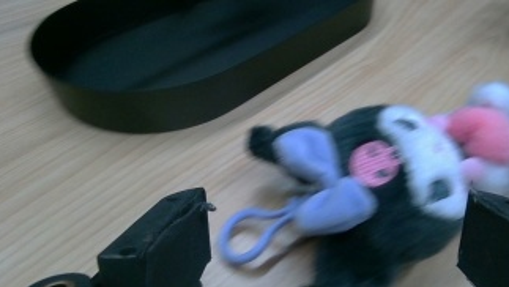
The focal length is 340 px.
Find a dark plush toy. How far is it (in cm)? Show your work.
Position in the image: (377, 161)
Edge pixels: (344, 115), (391, 282)
Size in the image = √((391 - 344)² + (282 - 115)²) = 173 px
Actual size ≈ 7.2 cm
Distance = focal length · actual size / size in the image = 340 · 7.2 / 173 = 14.2 cm
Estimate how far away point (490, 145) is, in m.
0.143
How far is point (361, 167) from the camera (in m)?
0.136
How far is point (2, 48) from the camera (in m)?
0.269
